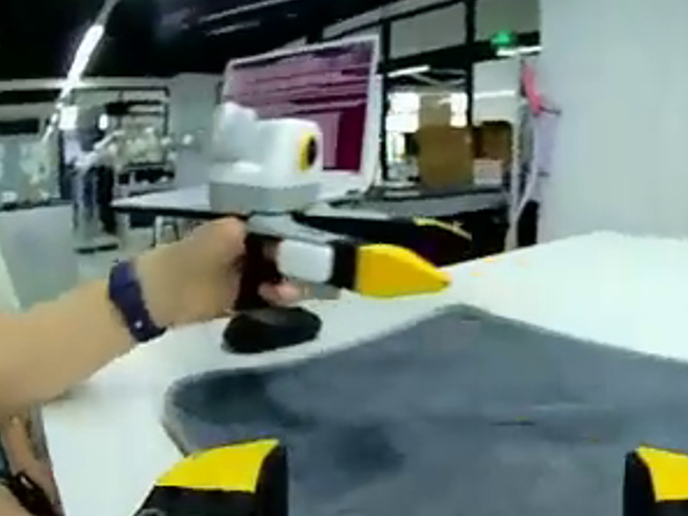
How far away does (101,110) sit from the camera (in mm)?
4600

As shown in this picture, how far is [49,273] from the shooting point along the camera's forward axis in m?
2.735

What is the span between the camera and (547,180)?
2.642 meters

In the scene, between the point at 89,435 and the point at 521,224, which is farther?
the point at 521,224

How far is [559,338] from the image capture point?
16.42 inches

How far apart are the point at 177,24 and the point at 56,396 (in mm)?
734

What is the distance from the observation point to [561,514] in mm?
192

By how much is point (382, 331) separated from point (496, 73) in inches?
143.06

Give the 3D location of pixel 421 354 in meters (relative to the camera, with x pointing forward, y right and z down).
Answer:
(0.415, 0.065, 0.084)

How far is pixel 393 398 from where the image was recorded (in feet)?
1.109

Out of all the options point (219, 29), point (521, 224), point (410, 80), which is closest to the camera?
point (219, 29)

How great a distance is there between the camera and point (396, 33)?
4.342 m

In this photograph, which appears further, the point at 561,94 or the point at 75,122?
the point at 75,122

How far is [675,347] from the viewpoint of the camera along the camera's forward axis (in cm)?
37.6

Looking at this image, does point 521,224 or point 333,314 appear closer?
point 333,314

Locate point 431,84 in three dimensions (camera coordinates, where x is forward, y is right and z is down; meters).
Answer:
(4.122, 0.739, -1.536)

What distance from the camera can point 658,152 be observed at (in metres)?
2.200

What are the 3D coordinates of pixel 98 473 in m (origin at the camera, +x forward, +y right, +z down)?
(0.256, -0.157, 0.131)

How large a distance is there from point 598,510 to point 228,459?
0.183m

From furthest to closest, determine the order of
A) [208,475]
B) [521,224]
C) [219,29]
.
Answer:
1. [521,224]
2. [219,29]
3. [208,475]

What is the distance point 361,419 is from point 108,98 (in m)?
5.344

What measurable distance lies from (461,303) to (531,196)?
7.872 ft

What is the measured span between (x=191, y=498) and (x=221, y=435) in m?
0.229
